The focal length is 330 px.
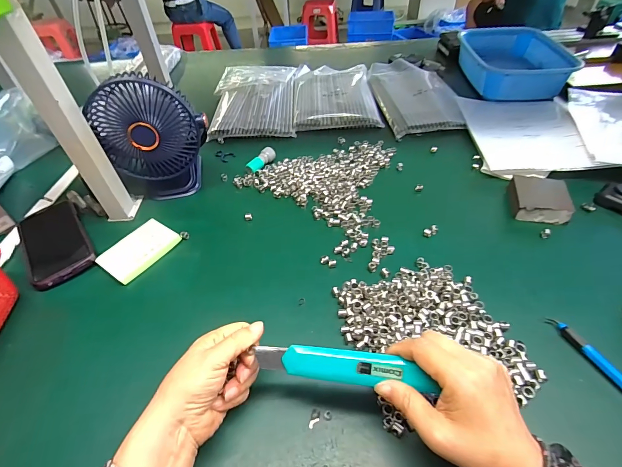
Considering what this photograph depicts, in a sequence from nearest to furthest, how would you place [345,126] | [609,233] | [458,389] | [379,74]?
[458,389], [609,233], [345,126], [379,74]

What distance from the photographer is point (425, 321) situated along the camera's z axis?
0.364 m

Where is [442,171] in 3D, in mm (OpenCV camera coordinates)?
(235, -111, 591)

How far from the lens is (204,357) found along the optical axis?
0.874 feet

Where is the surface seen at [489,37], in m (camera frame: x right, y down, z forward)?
(0.507, -0.555, 0.940)

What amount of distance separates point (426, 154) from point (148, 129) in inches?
18.67

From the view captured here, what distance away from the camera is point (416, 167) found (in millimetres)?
596

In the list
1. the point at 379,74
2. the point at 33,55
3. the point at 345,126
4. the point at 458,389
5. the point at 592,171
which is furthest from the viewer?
the point at 379,74

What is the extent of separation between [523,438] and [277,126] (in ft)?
2.064

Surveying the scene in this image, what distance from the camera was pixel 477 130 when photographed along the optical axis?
64.8 centimetres

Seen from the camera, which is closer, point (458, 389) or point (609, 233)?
point (458, 389)

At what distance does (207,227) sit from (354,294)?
9.77 inches

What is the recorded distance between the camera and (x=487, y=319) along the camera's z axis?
363 mm

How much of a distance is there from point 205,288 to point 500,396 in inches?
13.02

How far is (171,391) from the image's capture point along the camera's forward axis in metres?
0.254

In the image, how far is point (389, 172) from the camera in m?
0.584

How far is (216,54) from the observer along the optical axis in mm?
1083

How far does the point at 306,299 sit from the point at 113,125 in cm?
36.6

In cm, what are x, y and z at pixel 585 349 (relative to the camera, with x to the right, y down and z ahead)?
(27.8, 11.7, 33.5)

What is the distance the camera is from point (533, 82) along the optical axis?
713mm

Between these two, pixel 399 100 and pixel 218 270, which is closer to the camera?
pixel 218 270

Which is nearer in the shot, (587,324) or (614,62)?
(587,324)

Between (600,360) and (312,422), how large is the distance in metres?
0.287
